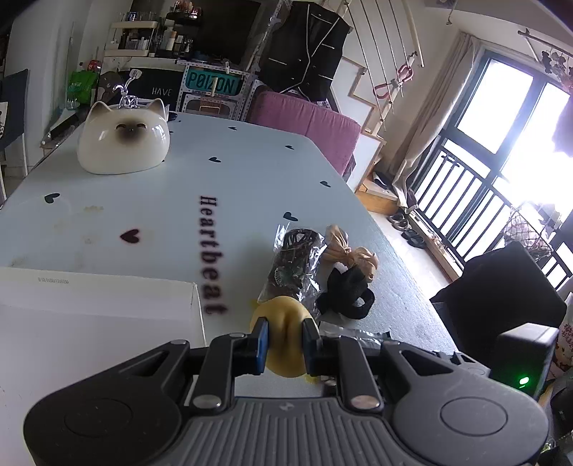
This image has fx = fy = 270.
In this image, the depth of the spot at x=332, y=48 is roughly 1.3 m.
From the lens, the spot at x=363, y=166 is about 2.1 m away.
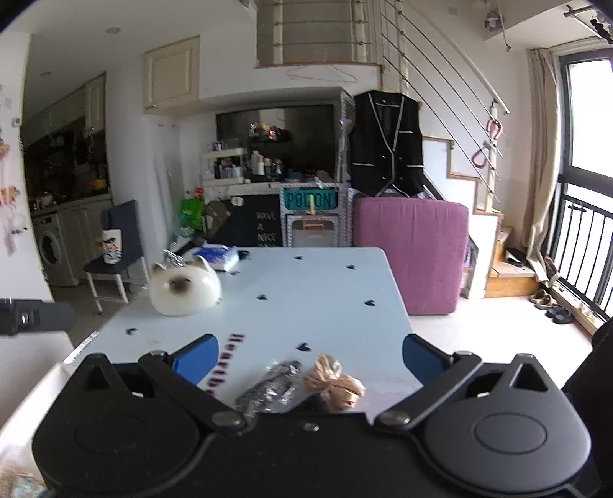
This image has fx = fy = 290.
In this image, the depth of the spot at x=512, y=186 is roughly 2.0 m.
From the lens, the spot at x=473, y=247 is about 1.9 m away.
